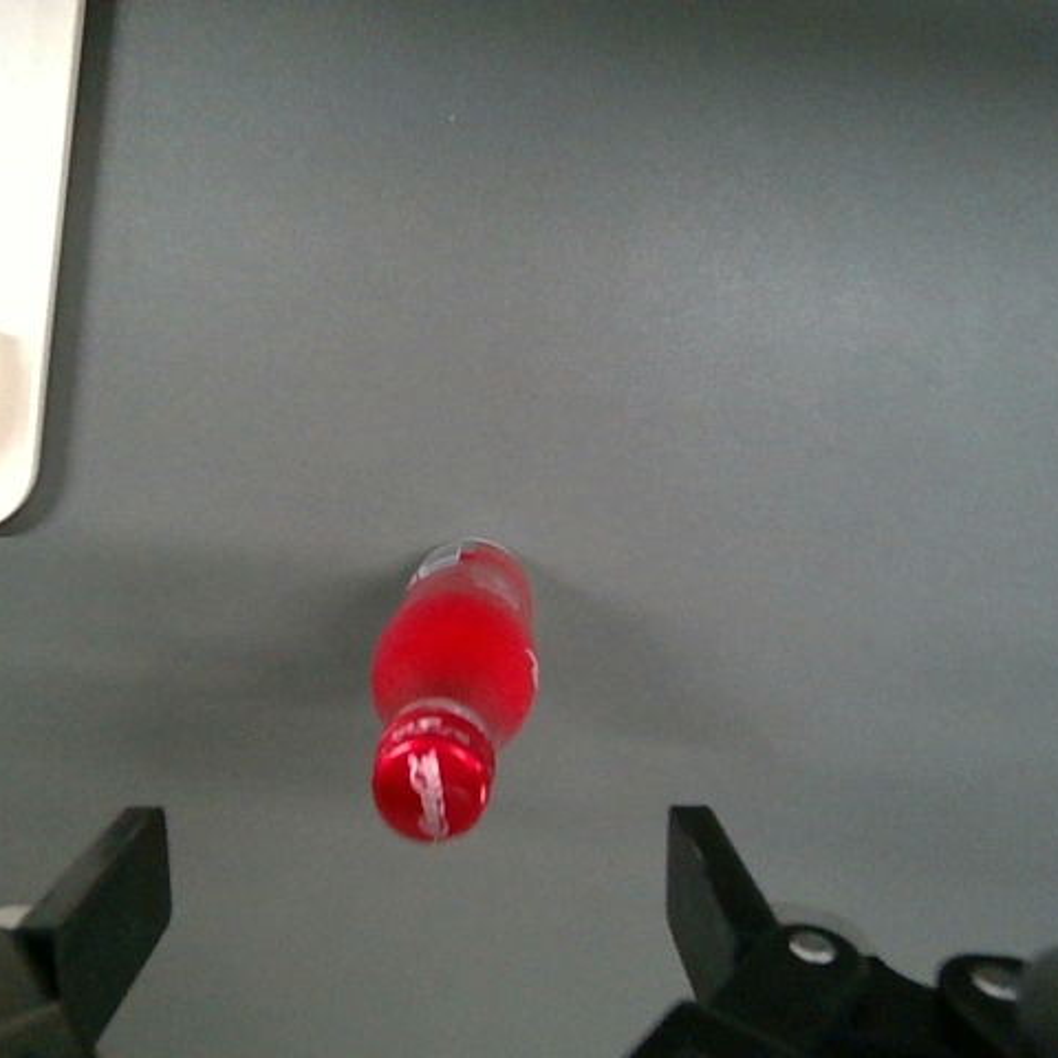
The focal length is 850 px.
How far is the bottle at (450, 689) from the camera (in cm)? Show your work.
Real size ≈ 4.9 cm
Opposite edges: (373, 689), (536, 689)
Apparent size = 536 - 373 = 163 px
Distance from the camera = focal length · real size / apparent size = 850 · 4.9 / 163 = 25.6 cm
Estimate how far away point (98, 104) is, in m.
0.34
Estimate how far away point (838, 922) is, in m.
0.39
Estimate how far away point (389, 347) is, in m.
0.35
